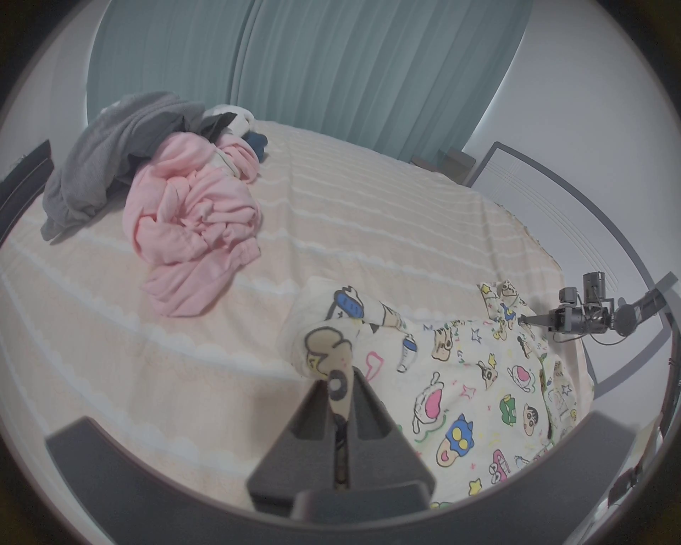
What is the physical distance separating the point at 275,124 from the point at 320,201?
788 millimetres

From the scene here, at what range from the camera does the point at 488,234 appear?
507 millimetres

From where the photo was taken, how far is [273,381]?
0.124 metres

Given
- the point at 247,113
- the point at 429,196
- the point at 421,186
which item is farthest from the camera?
the point at 421,186

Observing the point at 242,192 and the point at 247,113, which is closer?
the point at 242,192

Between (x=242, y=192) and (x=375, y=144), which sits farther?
(x=375, y=144)

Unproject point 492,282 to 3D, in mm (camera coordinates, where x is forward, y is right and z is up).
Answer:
(338, 341, -23)

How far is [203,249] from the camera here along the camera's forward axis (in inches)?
5.71

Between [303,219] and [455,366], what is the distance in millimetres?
277

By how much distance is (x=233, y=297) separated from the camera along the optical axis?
15.8cm

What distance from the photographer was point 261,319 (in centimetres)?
15.4

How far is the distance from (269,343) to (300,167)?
42.3 cm

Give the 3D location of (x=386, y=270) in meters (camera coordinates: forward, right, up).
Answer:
(0.252, 0.066, 0.003)

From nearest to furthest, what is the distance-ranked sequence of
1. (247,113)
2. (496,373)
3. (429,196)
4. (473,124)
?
(496,373)
(247,113)
(429,196)
(473,124)

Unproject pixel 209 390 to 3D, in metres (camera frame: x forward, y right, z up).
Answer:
(0.103, -0.097, -0.088)

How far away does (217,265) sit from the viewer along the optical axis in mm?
152

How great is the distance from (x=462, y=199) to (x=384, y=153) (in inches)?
32.66

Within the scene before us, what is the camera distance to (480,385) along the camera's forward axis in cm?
16.2

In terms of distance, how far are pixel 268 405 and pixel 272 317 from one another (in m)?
0.074

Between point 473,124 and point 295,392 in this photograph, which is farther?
point 473,124

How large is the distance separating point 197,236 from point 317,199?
0.229 meters

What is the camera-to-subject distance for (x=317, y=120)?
39.07 inches

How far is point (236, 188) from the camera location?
0.183 metres
